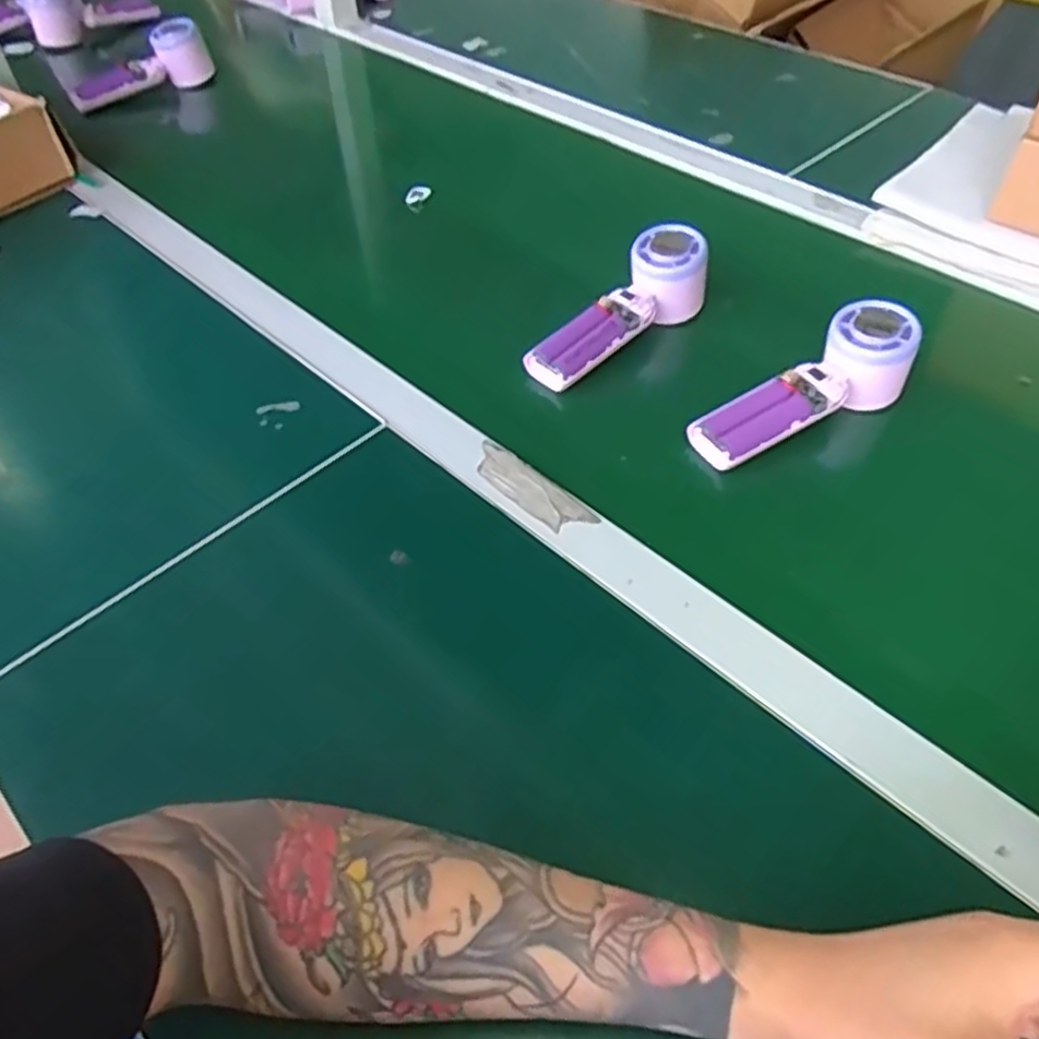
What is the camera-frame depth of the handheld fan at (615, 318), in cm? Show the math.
Edges: (702, 234), (552, 392)
Actual size across the view ≈ 16.5 cm
Size in the image = √((702 - 552)² + (392 - 234)²) = 218 px
Focal length ≈ 800 px
Depth = focal length · actual size / size in the image = 800 · 16.5 / 218 = 60.6 cm
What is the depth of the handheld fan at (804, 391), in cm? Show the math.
Edges: (717, 470), (917, 317)
Actual size across the view ≈ 17.1 cm
Size in the image = √((917 - 717)² + (470 - 317)²) = 252 px
Depth = focal length · actual size / size in the image = 800 · 17.1 / 252 = 54.3 cm
